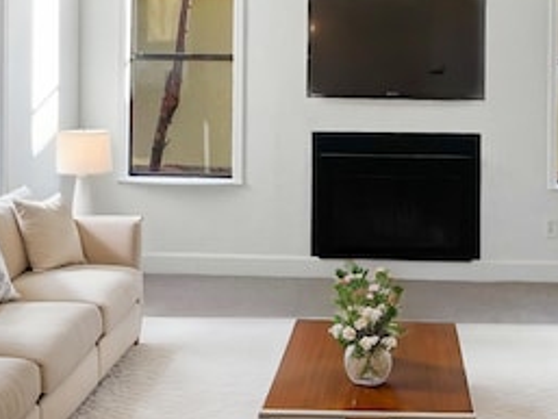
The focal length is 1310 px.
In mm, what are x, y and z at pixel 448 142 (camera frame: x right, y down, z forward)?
(1215, -483, 9381)

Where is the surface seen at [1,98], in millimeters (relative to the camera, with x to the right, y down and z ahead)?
(-1678, -668, 8134)

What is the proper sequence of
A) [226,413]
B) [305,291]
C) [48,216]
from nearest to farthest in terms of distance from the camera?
[226,413] → [48,216] → [305,291]

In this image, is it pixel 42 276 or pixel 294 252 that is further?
pixel 294 252

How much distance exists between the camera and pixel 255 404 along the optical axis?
230 inches

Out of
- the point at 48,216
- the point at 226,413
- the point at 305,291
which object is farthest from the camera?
the point at 305,291

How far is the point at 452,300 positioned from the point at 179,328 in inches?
78.6

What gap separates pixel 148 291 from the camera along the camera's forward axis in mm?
8853

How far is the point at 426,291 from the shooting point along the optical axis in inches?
352

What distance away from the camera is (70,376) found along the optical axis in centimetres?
542

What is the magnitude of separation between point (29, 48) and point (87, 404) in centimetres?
342

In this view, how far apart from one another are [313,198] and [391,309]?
15.5 feet

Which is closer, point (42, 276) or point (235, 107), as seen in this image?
point (42, 276)

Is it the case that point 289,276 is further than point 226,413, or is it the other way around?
point 289,276

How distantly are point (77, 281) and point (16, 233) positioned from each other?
493 mm

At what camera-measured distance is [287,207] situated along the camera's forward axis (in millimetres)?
9596

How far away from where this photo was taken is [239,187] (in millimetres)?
9626

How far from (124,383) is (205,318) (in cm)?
170

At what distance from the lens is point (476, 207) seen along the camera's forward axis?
369 inches

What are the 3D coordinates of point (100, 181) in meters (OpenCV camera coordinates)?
(-1.30, -0.20, 9.76)

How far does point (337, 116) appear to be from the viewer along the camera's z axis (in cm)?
951

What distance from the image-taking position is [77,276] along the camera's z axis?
655cm

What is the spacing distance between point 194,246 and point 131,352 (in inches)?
113
